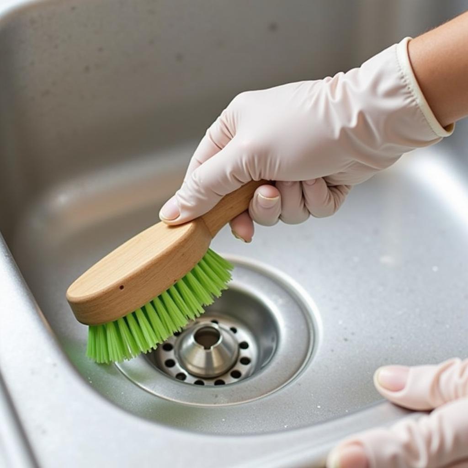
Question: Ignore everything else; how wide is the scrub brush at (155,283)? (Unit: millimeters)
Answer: 65 millimeters

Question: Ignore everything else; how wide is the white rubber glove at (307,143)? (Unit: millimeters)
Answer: 86 millimeters

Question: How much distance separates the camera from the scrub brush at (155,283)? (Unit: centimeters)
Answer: 69 centimeters

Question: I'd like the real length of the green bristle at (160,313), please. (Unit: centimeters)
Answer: 11 centimeters

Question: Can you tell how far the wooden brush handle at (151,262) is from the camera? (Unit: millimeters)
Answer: 681 millimeters

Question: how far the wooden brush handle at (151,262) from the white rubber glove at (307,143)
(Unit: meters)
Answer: 0.12 meters

